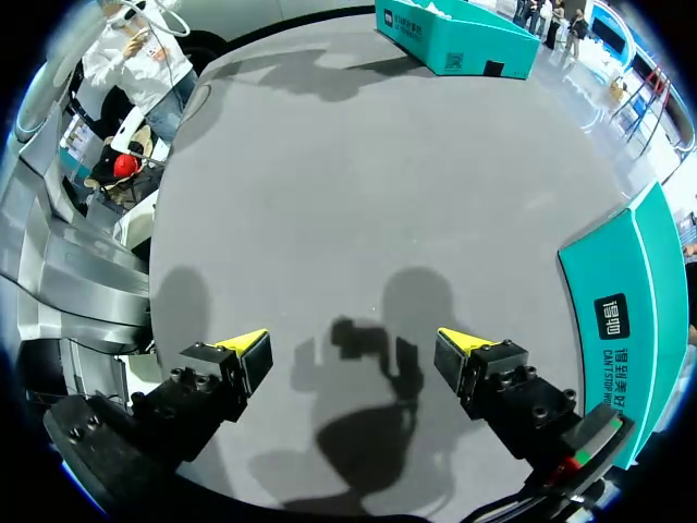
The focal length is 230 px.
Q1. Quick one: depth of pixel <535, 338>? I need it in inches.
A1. 7.8in

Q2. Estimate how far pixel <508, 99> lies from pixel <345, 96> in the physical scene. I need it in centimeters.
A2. 33.4cm

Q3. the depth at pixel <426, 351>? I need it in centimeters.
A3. 21.4cm

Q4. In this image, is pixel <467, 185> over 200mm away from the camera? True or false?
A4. true

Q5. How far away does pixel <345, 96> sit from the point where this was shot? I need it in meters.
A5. 0.345m

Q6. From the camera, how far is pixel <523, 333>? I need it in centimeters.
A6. 20.3cm

